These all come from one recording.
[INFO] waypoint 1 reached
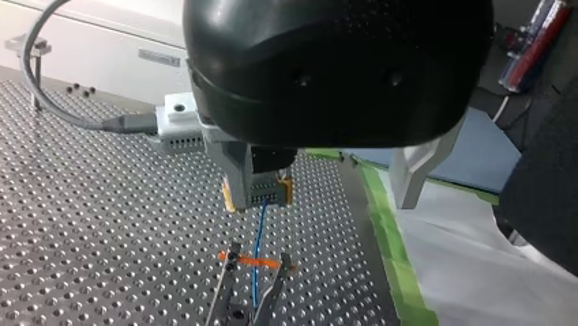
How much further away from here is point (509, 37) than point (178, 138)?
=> 37.8 inches
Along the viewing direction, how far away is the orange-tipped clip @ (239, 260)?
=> 8.2 inches
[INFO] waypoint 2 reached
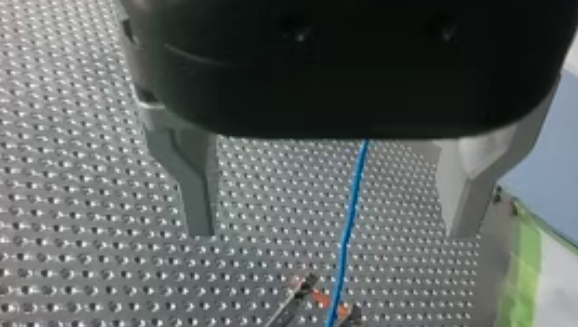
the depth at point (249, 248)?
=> 22.6 inches
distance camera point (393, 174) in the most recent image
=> 31.9 inches
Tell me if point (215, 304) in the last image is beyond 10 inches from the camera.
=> yep
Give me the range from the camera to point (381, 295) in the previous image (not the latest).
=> 18.9 inches
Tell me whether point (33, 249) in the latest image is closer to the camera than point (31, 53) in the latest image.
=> yep
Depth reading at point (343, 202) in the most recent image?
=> 27.8 inches
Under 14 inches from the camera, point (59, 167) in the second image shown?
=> nope
